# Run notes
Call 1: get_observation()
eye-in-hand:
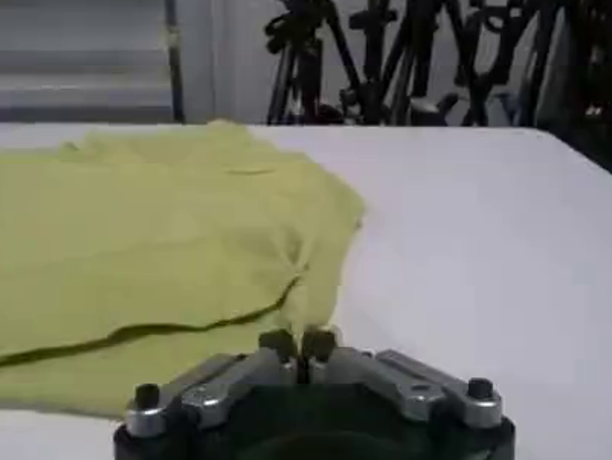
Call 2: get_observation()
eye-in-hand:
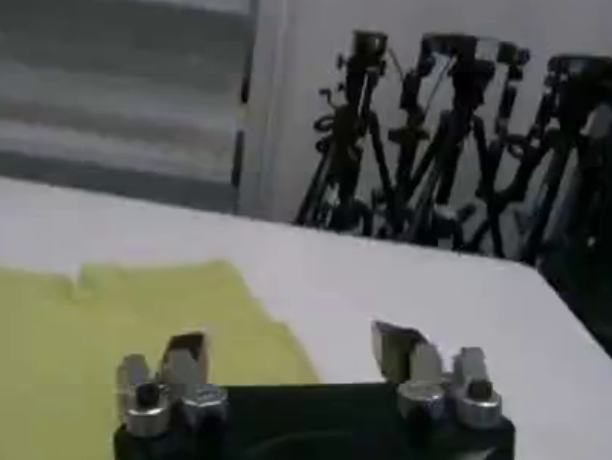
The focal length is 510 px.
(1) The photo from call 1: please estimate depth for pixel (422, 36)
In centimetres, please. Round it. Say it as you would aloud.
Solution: one hundred twelve centimetres
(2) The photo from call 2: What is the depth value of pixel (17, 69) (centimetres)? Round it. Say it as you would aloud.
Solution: one hundred forty-four centimetres
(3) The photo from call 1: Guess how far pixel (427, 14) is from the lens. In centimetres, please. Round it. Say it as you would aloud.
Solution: one hundred nine centimetres
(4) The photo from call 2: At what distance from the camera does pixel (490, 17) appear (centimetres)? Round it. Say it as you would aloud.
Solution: one hundred fifty-four centimetres
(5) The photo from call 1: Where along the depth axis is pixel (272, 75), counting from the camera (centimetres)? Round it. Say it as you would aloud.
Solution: one hundred forty-five centimetres
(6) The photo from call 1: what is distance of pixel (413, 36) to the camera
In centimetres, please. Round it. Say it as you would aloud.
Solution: one hundred ten centimetres
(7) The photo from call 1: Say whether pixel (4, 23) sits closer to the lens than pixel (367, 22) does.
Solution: no
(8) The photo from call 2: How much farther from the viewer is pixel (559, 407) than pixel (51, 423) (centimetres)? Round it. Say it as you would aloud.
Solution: ten centimetres
